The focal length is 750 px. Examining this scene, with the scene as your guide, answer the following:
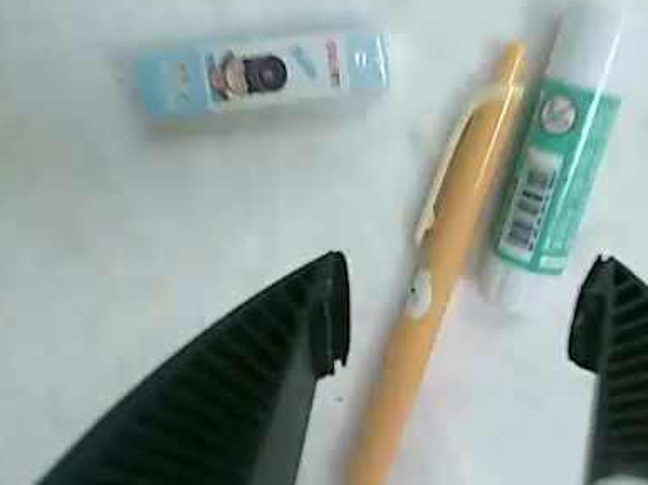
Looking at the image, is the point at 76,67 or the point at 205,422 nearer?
the point at 205,422

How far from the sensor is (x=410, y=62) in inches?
7.91

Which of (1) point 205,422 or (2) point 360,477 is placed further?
(2) point 360,477

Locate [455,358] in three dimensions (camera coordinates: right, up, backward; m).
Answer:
(0.038, -0.034, -0.221)

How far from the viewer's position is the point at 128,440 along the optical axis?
95 millimetres

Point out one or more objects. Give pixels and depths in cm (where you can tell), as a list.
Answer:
- orange pen (435, 279): 21.3 cm
- small blue eraser box (266, 71): 20.4 cm
- glue stick (554, 170)

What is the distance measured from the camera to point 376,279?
0.710 ft

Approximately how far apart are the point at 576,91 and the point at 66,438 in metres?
0.18

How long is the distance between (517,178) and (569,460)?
86 millimetres

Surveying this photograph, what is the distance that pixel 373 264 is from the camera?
0.21 m

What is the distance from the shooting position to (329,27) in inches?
8.05

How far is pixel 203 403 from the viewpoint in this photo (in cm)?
10.2

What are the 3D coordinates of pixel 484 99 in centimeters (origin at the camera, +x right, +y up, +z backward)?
(4.4, 3.9, -20.3)

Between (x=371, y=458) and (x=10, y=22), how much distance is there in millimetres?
159

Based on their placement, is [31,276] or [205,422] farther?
[31,276]

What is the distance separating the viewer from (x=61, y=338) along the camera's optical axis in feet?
0.75

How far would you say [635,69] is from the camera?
19.5 cm

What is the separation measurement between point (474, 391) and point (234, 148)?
0.322ft
